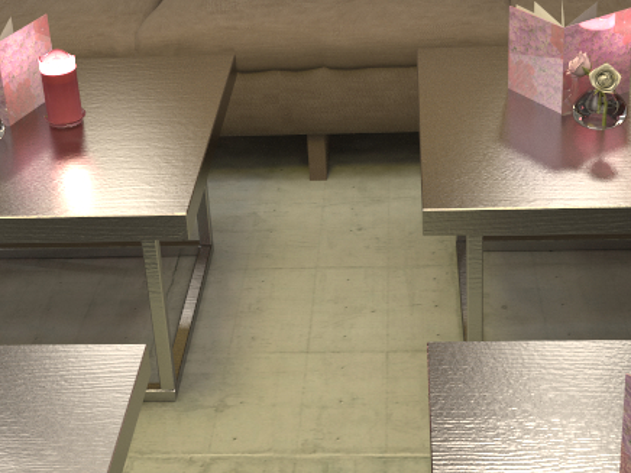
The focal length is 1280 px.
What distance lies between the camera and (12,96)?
228 cm

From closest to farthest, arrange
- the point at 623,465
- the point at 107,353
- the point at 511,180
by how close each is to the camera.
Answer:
the point at 623,465, the point at 107,353, the point at 511,180

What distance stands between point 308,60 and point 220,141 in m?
0.49

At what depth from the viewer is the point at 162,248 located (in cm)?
266

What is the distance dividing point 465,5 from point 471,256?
2.87 ft

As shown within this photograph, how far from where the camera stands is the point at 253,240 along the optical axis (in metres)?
2.71

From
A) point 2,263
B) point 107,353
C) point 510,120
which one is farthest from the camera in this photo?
point 2,263

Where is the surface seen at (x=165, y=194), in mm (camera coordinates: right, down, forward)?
(-238, -67, 2028)

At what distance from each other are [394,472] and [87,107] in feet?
2.84

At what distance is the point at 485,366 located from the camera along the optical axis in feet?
5.22

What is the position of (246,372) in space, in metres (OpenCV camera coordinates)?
(-0.12, 0.24, 2.31)

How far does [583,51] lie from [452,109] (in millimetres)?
247

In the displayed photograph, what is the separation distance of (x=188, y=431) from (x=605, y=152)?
2.72ft

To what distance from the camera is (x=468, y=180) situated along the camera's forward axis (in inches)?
79.3

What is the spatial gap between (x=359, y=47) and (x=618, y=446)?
4.71ft

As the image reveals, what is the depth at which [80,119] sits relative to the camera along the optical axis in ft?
7.46

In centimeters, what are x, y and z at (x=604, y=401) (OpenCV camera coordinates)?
(34, 19, 152)

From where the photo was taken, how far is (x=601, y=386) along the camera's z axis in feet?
5.06

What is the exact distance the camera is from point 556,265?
256 centimetres

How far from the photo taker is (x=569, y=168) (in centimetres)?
203

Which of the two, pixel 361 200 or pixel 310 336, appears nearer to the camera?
pixel 310 336

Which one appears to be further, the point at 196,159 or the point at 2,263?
the point at 2,263

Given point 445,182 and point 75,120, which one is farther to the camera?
point 75,120
